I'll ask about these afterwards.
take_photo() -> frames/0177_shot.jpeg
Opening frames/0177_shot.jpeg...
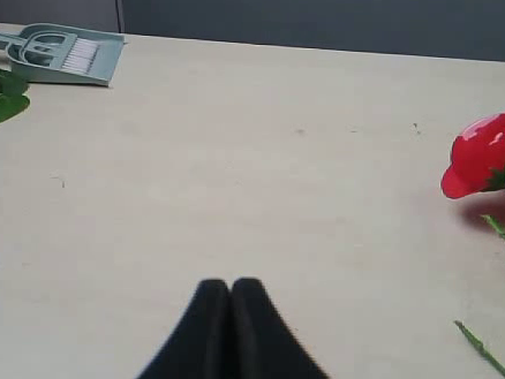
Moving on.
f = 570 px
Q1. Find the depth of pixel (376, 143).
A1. around 49.6 cm

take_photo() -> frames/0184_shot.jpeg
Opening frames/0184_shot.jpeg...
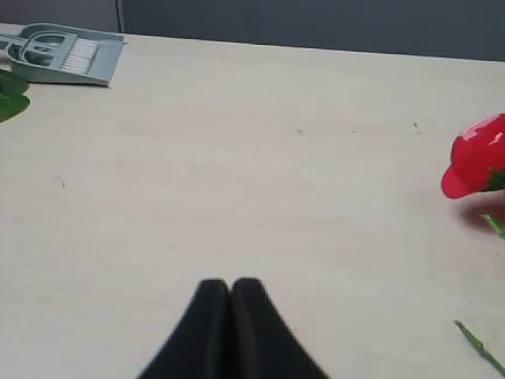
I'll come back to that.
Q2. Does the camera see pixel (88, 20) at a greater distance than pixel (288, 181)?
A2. yes

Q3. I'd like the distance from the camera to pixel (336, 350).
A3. around 31.7 cm

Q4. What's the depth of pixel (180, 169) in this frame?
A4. around 45.1 cm

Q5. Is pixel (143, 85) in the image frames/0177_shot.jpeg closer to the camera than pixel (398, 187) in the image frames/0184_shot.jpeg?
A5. no

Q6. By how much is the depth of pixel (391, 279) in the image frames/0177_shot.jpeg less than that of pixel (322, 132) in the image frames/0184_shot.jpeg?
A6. 14.5 cm

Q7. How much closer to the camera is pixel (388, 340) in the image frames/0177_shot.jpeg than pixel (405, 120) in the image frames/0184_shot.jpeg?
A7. 20.5 cm

